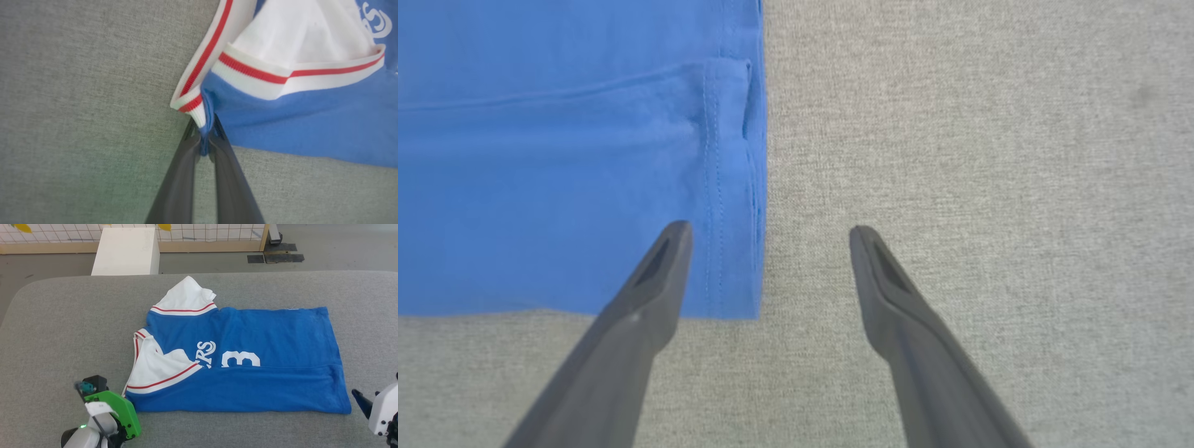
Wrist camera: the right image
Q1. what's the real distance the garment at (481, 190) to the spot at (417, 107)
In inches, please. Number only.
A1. 2.1

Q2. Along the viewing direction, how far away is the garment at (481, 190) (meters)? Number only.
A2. 0.158

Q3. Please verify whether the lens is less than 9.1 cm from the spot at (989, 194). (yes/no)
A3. no

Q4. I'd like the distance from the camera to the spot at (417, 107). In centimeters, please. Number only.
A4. 16.0

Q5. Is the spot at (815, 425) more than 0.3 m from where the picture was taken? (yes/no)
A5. no

